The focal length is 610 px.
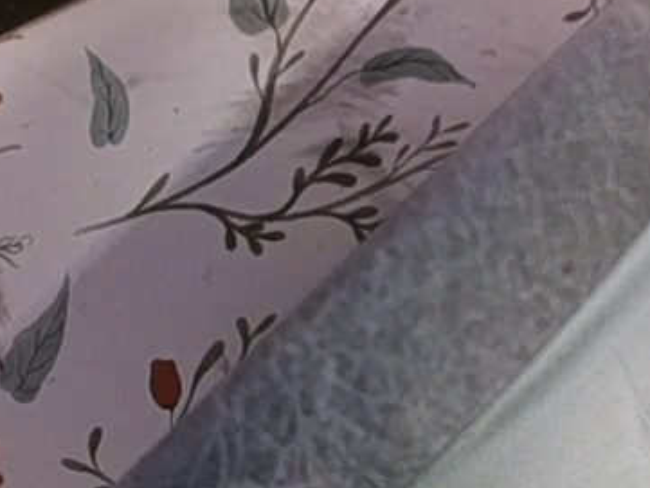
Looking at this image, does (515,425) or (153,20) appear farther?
(153,20)

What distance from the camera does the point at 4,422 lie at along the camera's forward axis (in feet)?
0.422

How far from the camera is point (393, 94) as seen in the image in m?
0.140

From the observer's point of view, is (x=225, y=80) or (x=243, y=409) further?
(x=225, y=80)

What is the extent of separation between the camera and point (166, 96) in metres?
0.139

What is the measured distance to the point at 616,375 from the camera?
119mm

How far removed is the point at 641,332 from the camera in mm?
120

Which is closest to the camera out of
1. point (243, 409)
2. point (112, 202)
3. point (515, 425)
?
point (243, 409)

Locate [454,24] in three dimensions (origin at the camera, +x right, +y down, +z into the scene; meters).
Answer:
(0.032, -0.054, 0.142)

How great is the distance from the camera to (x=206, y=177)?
0.448 feet

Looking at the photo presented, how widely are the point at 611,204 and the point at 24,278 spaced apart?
12.7 centimetres

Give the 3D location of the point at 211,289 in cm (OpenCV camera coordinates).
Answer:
(-2.5, 1.0, 13.3)

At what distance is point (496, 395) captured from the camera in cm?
4.8

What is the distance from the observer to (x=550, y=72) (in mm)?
53

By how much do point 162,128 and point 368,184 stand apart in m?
0.049

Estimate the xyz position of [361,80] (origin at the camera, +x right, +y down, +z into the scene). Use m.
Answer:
(0.008, -0.038, 0.140)

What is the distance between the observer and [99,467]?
0.128 m

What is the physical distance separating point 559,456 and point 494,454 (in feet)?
0.052

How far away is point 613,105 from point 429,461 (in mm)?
36

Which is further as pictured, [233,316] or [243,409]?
[233,316]

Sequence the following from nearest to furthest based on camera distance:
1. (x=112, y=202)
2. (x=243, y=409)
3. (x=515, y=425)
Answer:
(x=243, y=409) < (x=515, y=425) < (x=112, y=202)

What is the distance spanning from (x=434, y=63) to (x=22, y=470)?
5.44 inches

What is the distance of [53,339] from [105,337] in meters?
0.013
